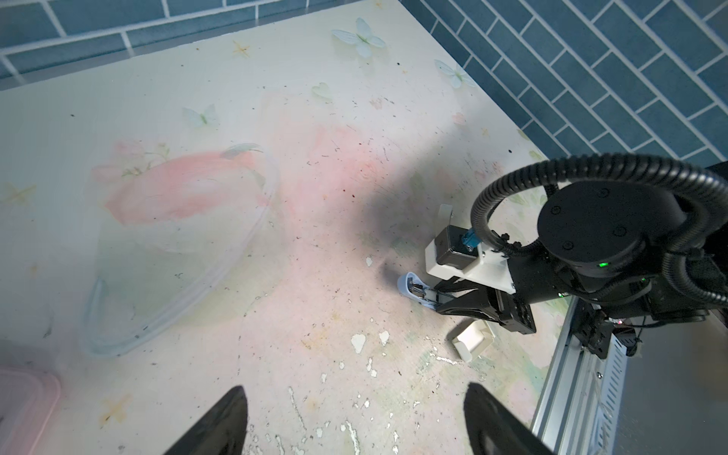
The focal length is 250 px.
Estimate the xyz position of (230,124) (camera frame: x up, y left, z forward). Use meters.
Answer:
(0.160, 0.173, 0.356)

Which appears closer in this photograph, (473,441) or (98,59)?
(473,441)

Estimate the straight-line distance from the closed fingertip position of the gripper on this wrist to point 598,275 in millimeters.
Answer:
186

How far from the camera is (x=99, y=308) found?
0.791 feet

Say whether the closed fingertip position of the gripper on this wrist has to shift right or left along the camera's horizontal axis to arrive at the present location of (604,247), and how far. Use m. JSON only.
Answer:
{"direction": "right", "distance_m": 0.159}

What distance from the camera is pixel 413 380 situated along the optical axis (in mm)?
316

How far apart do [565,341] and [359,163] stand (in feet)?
1.435

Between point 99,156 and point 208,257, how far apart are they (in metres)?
0.162

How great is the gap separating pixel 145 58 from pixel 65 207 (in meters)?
0.221

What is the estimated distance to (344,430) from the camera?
27.3cm

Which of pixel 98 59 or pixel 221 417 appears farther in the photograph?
pixel 98 59

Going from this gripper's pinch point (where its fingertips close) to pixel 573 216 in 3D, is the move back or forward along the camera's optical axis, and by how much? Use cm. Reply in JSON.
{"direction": "forward", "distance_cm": 8.3}

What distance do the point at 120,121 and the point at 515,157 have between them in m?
0.685

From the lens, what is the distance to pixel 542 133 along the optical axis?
64.5 centimetres

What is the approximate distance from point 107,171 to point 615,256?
461 millimetres

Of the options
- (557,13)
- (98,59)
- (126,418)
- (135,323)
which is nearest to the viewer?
(126,418)

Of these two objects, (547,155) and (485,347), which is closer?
(485,347)

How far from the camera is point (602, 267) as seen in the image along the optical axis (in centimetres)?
16.5

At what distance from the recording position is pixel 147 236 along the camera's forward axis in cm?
27.5

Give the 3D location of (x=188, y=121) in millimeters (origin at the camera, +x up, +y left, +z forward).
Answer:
(155, 218, 337)

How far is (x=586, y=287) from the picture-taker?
0.205 m

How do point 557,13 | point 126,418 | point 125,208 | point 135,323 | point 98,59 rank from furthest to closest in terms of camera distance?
point 557,13, point 98,59, point 125,208, point 135,323, point 126,418

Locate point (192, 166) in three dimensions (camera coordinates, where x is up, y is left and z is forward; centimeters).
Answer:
(9.5, 20.1, 31.8)

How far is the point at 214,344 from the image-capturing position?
0.858ft

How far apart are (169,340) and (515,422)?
291mm

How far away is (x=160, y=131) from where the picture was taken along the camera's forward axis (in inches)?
12.61

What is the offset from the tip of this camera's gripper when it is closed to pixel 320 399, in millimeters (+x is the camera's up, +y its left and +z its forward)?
(-101, 35, 182)
